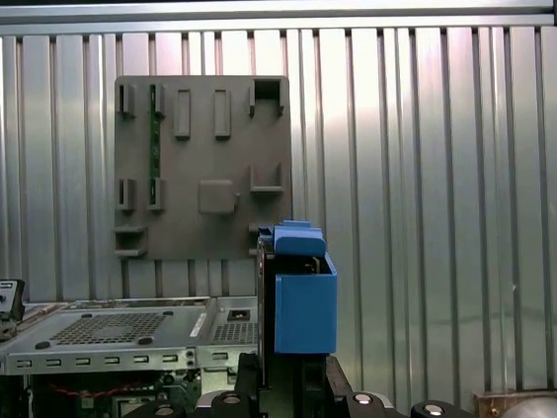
Say which is more distant from the camera: point (502, 81) or point (185, 350). point (502, 81)
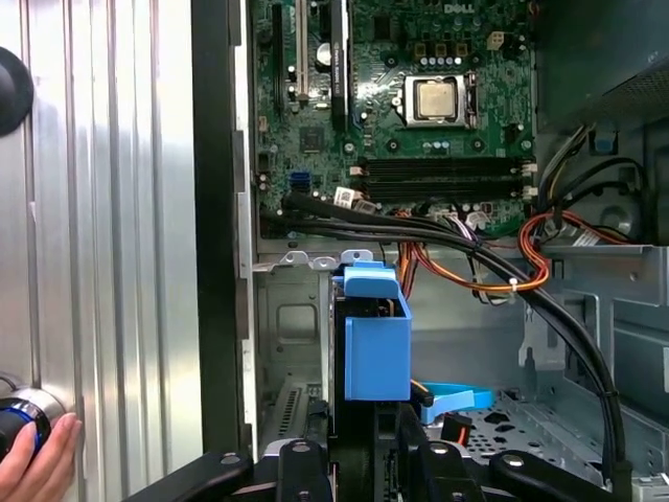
Say which is more distant from the camera: point (423, 188) or point (235, 113). point (423, 188)
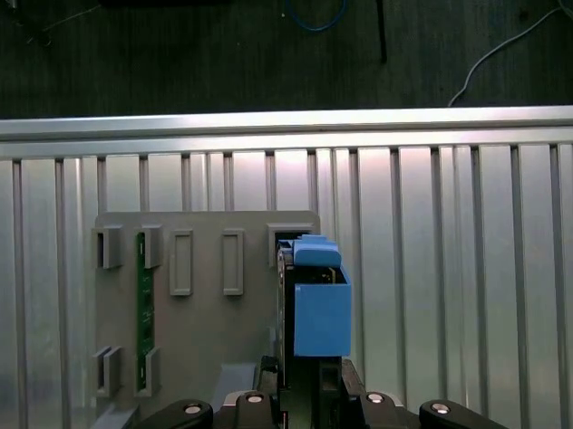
Say which is more distant from the camera: point (396, 236) or point (520, 53). point (520, 53)
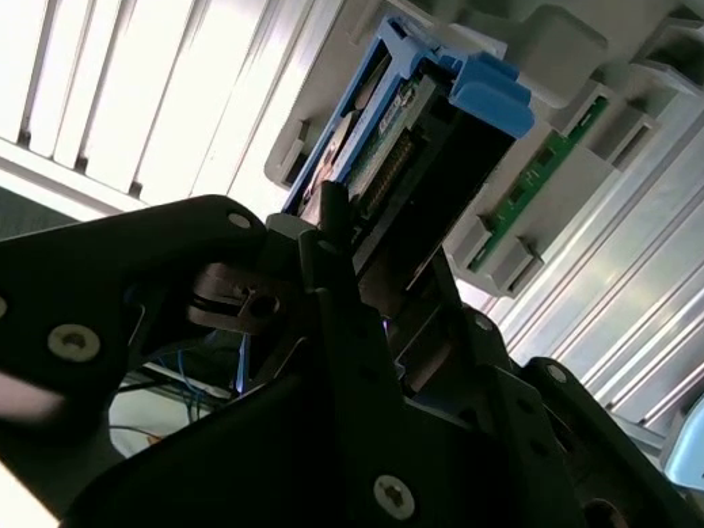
Say which is more distant from the camera: point (689, 202) or point (0, 435). point (689, 202)
